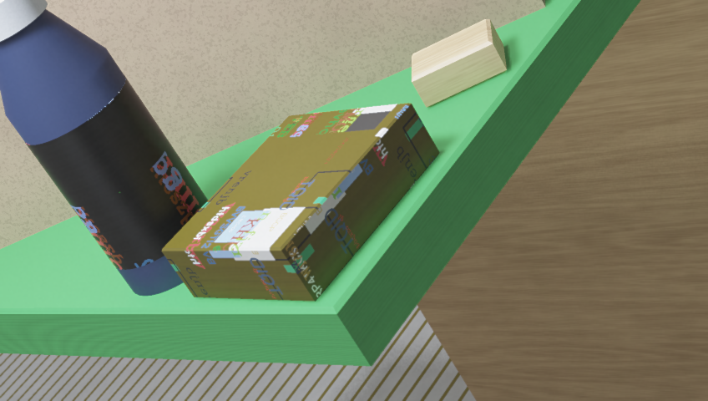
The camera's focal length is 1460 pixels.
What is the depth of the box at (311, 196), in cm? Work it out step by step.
True span ≈ 10.6 cm
Endpoints: (216, 297), (401, 103)
Apparent span = sqrt((401 - 216)^2 + (297 - 103)^2) = 268 px
Distance = focal length * true span / apparent span = 1460 * 10.6 / 268 = 57.7 cm
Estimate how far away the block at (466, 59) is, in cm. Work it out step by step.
True span ≈ 4.2 cm
Endpoints: (413, 85), (501, 42)
Apparent span = sqrt((501 - 413)^2 + (85 - 42)^2) = 98 px
Distance = focal length * true span / apparent span = 1460 * 4.2 / 98 = 62.6 cm
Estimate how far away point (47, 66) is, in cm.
56.9
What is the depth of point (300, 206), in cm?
54.7
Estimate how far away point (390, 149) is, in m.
0.57
